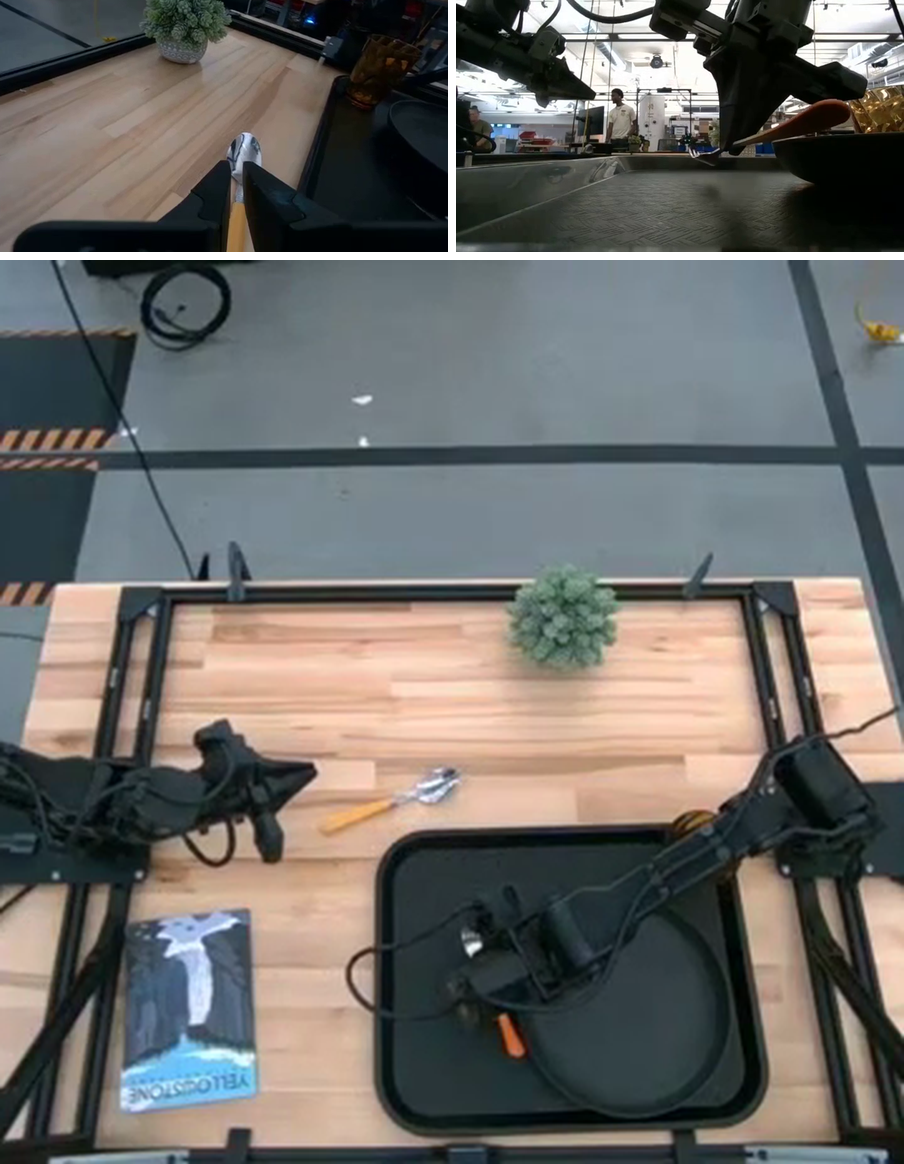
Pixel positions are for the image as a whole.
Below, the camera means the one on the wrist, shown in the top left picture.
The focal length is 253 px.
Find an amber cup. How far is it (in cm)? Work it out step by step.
Position in the image: (381, 60)
Edges: (362, 108), (398, 39)
Apparent size = sqrt((398 - 362)**2 + (108 - 39)**2) = 78 px
Real size ~ 13.3 cm
Depth = focal length * real size / apparent size = 253 * 13.3 / 78 = 43.1 cm
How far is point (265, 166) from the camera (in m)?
0.31
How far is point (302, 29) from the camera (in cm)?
264.4
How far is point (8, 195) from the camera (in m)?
0.22
